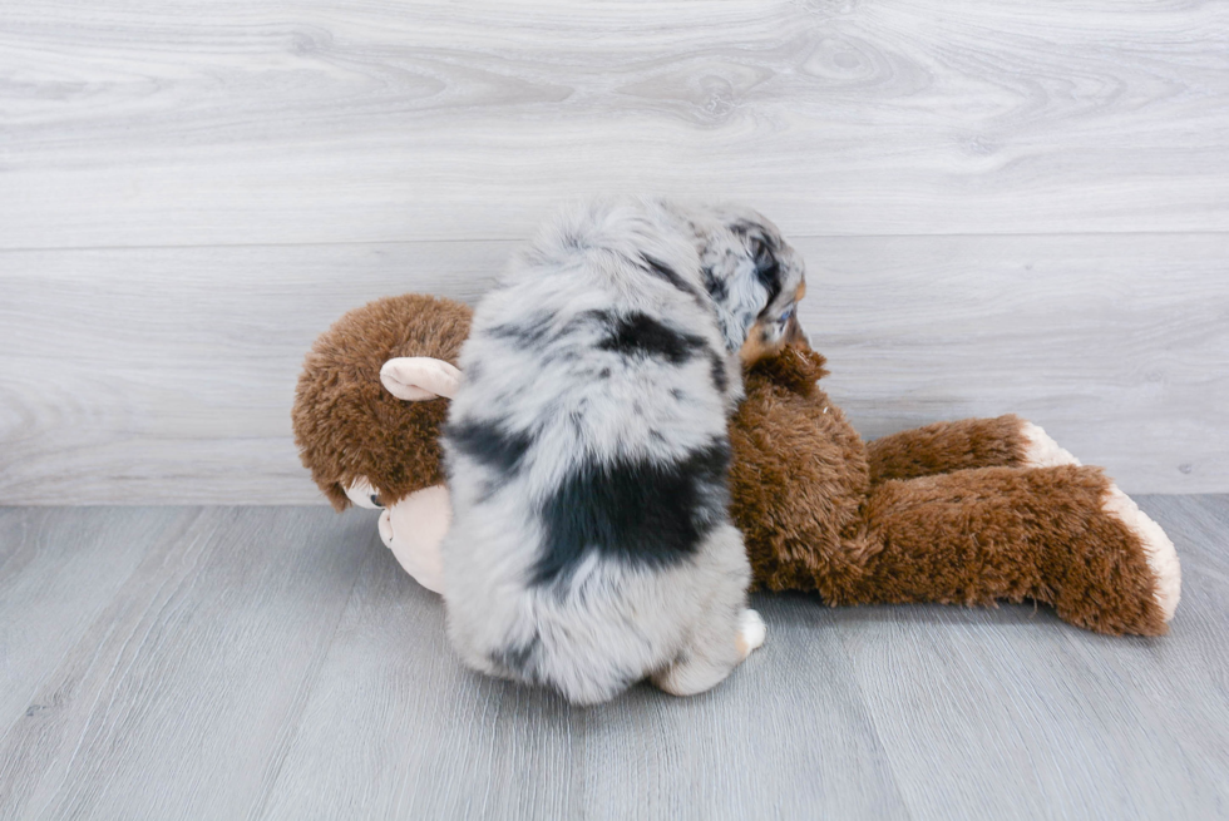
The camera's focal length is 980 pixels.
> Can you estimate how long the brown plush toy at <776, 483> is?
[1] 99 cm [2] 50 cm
[2] 50 cm
